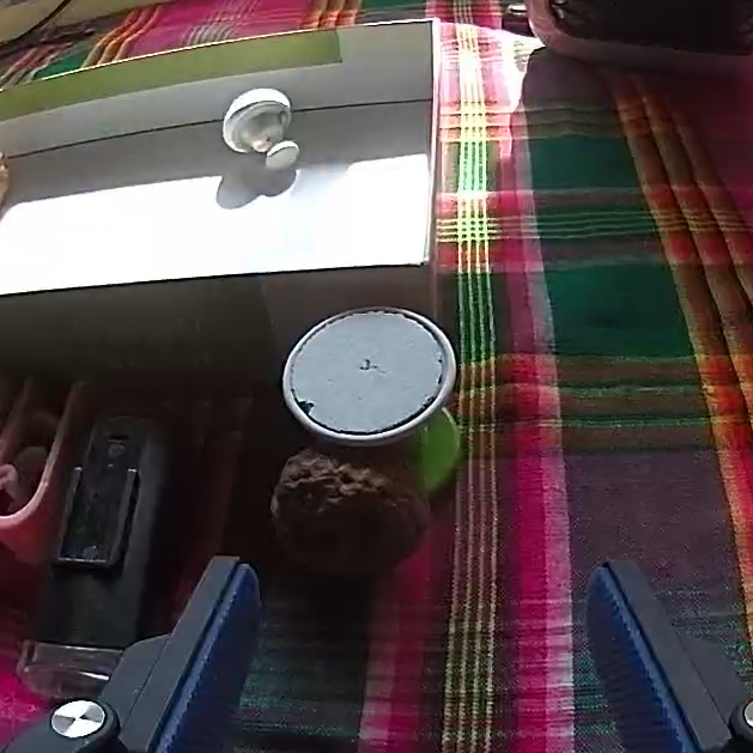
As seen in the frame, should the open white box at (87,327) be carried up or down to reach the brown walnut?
down

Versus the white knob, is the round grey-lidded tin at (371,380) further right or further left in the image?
right

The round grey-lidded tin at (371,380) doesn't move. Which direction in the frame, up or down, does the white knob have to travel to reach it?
down

